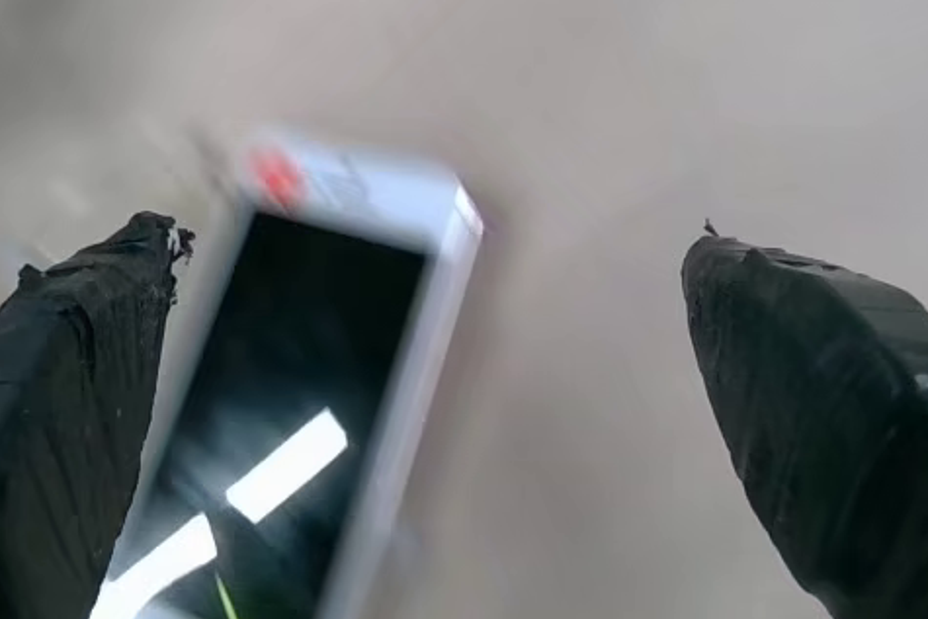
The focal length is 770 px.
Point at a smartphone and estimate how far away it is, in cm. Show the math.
Pixel: (196, 569)
Edge pixels: (178, 388), (411, 462)
Apparent size = √((411 - 178)² + (462 - 388)²) = 244 px
Real size ≈ 5.2 cm
Distance from the camera = focal length · real size / apparent size = 770 · 5.2 / 244 = 16.4 cm
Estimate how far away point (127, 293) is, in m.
0.086
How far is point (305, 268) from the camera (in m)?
0.165
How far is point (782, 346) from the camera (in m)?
0.077
